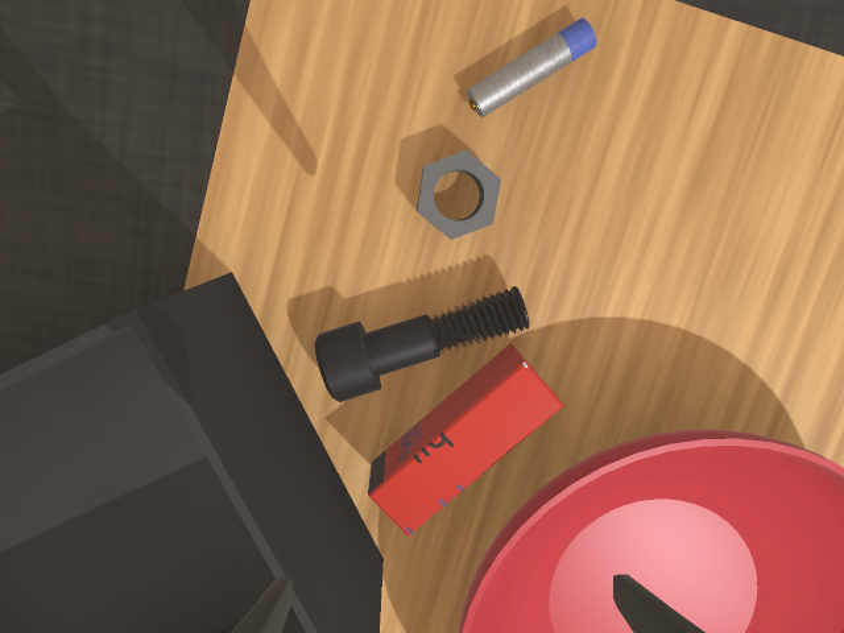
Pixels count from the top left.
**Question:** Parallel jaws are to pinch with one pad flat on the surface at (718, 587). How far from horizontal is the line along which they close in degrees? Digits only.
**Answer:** 90

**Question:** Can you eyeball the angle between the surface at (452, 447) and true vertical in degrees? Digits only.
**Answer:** 90

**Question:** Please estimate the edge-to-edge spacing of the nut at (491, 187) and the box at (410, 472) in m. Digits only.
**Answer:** 0.044

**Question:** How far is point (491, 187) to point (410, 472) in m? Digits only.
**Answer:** 0.098

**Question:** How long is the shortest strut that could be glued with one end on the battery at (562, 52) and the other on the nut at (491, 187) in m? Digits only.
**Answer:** 0.013

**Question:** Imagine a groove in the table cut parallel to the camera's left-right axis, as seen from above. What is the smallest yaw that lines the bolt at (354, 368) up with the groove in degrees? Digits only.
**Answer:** 17

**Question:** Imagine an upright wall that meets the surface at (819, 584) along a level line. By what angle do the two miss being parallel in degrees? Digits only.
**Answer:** 59

